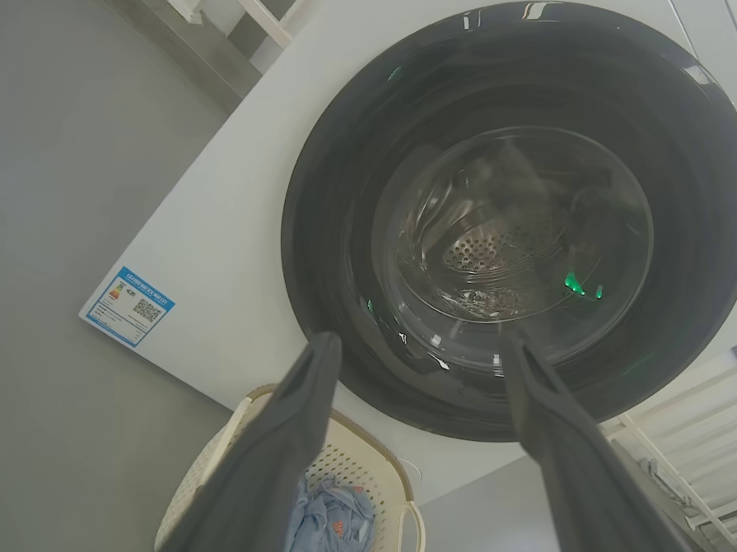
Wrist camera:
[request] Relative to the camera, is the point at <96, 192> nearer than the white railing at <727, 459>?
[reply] yes
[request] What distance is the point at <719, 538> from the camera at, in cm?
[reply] Its depth is about 182.3 cm.
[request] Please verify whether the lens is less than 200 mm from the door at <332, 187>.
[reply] no
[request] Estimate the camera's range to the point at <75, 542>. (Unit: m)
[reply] 0.419 m from the camera.
